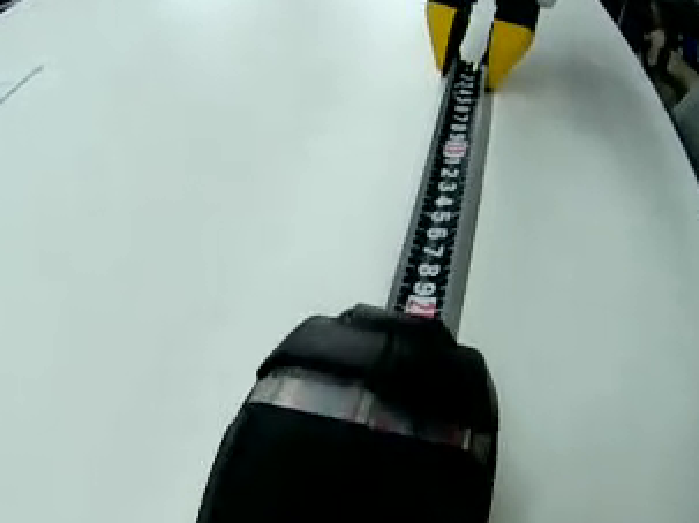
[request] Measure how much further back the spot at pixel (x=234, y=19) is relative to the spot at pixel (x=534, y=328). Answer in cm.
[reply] 24.5cm
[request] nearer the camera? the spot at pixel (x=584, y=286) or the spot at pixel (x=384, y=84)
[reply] the spot at pixel (x=584, y=286)
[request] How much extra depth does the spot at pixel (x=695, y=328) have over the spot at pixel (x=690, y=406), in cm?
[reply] 2.3cm
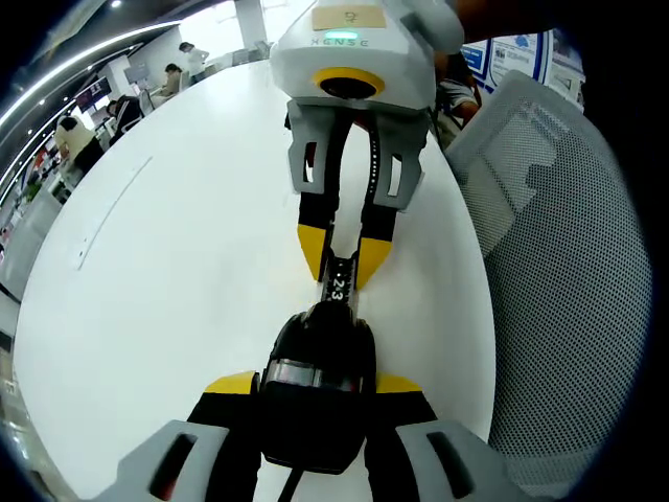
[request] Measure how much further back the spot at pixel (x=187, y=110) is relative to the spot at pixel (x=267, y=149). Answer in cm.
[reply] 21.7cm
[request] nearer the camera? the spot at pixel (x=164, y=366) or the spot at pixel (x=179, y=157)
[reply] the spot at pixel (x=164, y=366)
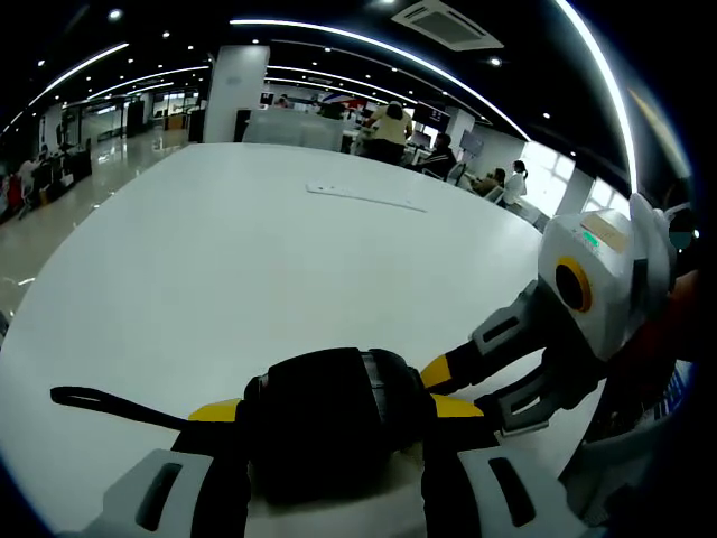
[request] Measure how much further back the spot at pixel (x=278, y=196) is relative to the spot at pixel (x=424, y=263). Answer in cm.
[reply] 6.0cm
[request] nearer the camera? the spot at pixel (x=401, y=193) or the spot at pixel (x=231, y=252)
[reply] the spot at pixel (x=231, y=252)
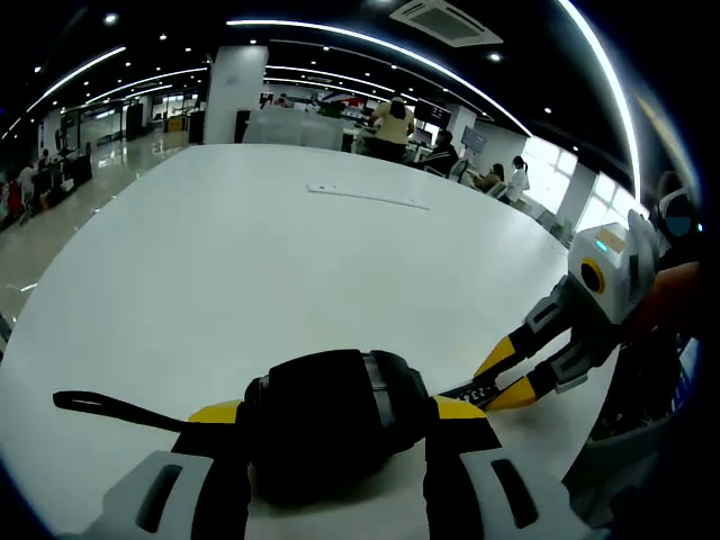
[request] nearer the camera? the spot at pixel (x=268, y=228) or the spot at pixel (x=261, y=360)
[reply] the spot at pixel (x=261, y=360)
